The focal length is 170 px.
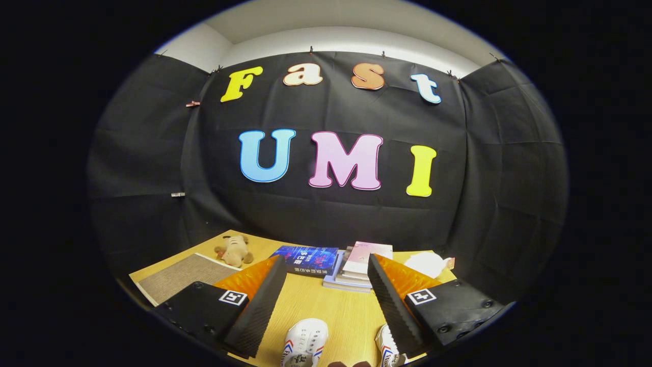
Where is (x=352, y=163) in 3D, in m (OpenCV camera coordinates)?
(0.105, -0.150, 0.818)

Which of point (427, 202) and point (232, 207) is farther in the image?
point (232, 207)

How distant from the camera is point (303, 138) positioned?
2.715 ft

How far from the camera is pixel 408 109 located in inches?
30.06

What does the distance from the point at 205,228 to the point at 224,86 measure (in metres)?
1.236

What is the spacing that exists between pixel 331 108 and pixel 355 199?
56.6 centimetres

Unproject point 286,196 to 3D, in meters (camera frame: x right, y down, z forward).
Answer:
(-0.241, 0.039, 0.874)

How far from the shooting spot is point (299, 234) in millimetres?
890

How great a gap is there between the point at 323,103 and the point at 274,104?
29.4cm

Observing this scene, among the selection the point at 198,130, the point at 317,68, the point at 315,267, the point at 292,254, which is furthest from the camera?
the point at 198,130

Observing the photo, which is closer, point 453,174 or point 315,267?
point 315,267

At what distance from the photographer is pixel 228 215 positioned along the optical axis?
3.183 feet

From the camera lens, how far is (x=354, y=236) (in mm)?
862

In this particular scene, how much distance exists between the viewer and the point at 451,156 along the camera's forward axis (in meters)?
0.771

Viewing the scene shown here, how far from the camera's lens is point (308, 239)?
0.887m

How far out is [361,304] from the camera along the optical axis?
0.379 meters

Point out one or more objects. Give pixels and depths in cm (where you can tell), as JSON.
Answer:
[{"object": "flat grey woven mat", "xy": [181, 278]}, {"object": "small beige plush toy", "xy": [234, 251], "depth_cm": 55.2}, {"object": "dark blue glossy book", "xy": [308, 259], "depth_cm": 56.6}]

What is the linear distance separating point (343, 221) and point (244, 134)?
2.666 ft
